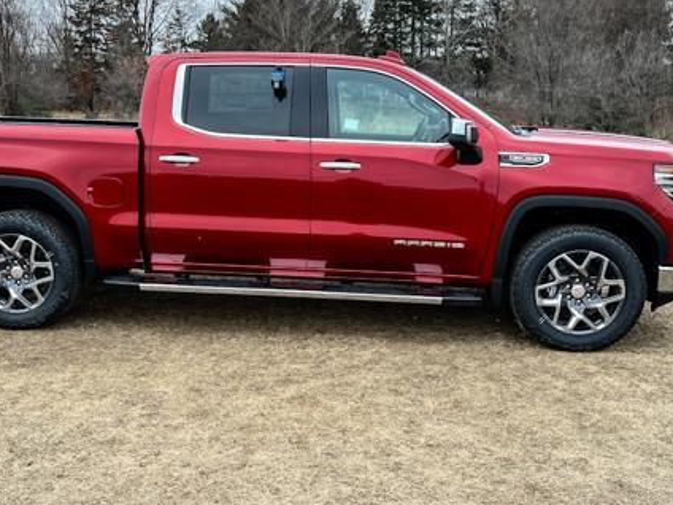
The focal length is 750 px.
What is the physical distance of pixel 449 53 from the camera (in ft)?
141

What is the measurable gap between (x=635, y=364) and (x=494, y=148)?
1612 millimetres

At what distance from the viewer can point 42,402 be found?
3922 millimetres

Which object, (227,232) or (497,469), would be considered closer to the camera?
(497,469)

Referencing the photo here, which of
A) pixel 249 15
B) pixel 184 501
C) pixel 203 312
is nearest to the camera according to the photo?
pixel 184 501

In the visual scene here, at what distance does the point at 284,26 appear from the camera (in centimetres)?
3932

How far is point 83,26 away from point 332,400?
52281mm

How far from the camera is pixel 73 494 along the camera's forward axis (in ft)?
10.0

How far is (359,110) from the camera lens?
4.95m

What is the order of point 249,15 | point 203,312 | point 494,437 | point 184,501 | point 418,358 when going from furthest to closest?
point 249,15, point 203,312, point 418,358, point 494,437, point 184,501

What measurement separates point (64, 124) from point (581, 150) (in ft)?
11.4

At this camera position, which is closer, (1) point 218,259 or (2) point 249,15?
(1) point 218,259

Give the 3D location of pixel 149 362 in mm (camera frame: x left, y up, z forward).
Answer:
(1147, -677, 4564)

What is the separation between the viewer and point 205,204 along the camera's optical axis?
4893mm

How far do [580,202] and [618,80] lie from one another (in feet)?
92.9

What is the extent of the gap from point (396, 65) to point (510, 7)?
1581 inches

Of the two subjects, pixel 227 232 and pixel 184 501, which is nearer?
pixel 184 501

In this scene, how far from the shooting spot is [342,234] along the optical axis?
489 cm

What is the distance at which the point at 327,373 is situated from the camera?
4.46 meters

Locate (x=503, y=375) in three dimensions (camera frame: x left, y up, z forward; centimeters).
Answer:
(-99, -73, 453)

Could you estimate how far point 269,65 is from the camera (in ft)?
16.3

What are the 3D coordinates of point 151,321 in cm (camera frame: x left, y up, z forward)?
(135, -50, 542)

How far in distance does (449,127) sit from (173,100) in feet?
6.06
